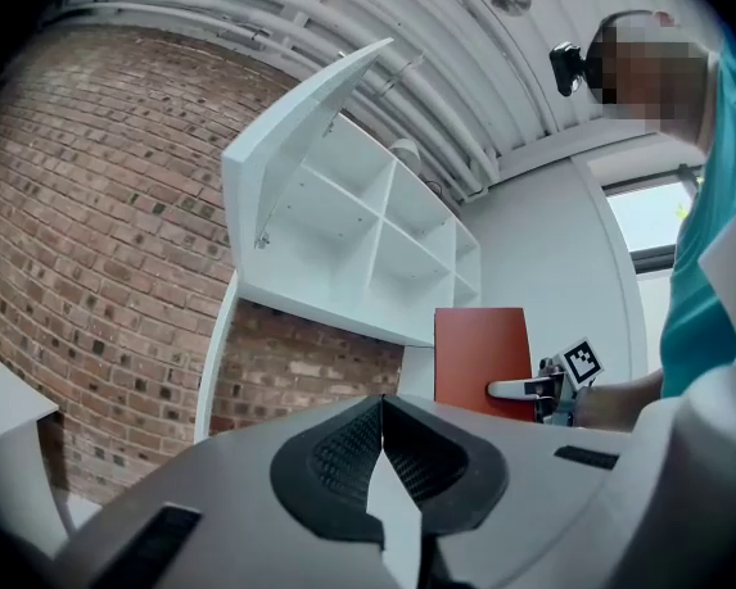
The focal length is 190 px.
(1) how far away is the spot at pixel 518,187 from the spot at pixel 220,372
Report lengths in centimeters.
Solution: about 219.0 cm
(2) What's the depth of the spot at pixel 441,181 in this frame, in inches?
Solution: about 61.6 in
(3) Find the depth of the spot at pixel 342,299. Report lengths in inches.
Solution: about 22.5 in
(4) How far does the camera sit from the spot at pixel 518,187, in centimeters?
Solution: about 125.4 cm
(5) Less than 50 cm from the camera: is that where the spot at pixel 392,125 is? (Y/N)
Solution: N
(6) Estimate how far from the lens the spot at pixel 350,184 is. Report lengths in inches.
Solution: about 31.4 in
